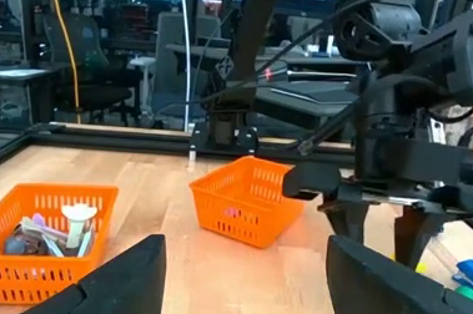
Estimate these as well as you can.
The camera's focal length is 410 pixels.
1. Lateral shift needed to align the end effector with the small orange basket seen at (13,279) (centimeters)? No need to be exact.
left 17
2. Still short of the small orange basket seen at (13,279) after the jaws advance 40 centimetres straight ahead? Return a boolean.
false
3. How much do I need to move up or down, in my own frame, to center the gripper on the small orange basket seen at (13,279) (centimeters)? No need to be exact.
down 13
